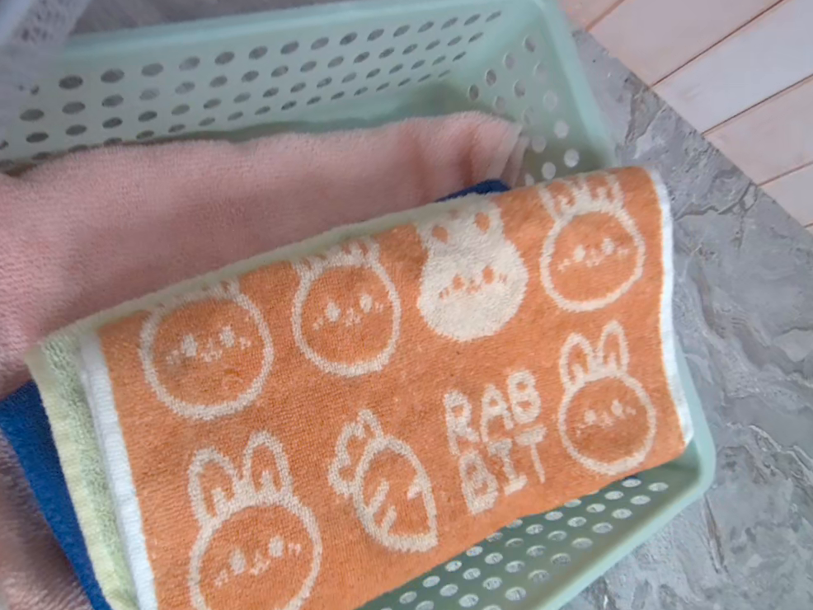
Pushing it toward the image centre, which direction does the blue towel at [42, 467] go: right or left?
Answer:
Right.
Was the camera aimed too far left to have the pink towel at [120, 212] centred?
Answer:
No.
